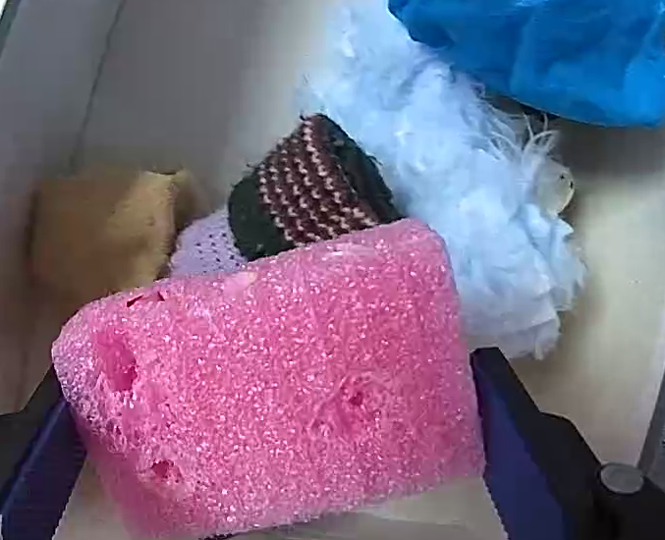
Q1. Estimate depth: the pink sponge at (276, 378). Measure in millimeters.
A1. 97 millimeters

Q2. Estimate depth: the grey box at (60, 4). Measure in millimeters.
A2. 146 millimeters

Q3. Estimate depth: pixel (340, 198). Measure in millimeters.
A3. 141 millimeters

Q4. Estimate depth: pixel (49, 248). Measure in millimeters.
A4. 175 millimeters

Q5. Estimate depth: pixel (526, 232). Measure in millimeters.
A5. 164 millimeters

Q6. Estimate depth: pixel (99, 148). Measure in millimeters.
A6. 213 millimeters

